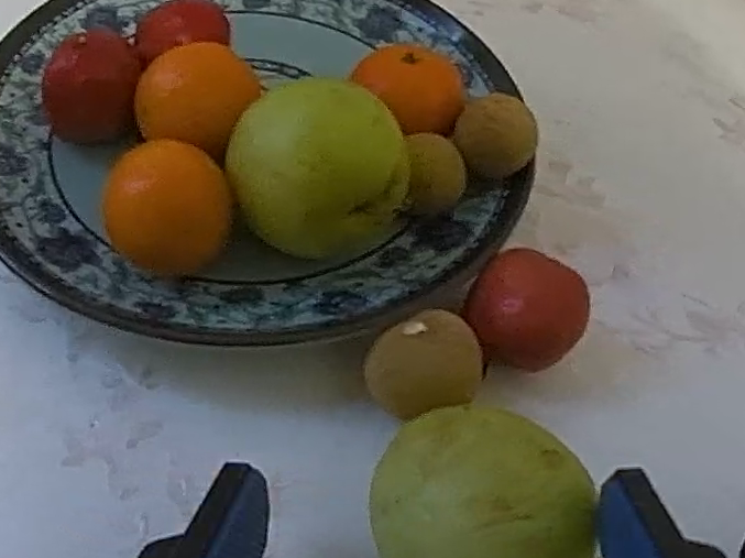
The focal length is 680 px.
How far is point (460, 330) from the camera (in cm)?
15.3
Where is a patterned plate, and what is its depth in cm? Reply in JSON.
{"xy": [300, 12], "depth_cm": 23.6}
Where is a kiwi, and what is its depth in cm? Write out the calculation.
Pixel: (423, 365)
Edge pixels: (364, 379), (480, 348)
Span in the image = √((480 − 364)² + (379 − 348)²) = 120 px
Actual span ≈ 2.7 cm
Depth = focal length × actual span / span in the image = 680 × 2.7 / 120 = 15.3 cm
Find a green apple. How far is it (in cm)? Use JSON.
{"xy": [319, 156], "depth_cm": 14.7}
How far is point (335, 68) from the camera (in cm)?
22.4
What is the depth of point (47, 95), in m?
0.158
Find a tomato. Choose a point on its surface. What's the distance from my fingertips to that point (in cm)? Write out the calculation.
Where the fingertips would meet: pixel (427, 480), depth ≈ 13.1 cm
Tomato: pixel (526, 310), depth ≈ 16.0 cm
Ahead = object depth − fingertip depth = 16.0 − 13.1 = 2.9 cm
Right of the fingertips ≈ 2.4 cm
Down from the fingertips ≈ -3.3 cm
Distance = √(ahead² + right² + down²) = √(2.9² + 2.4² + (-3.3)²) = 5.0 cm
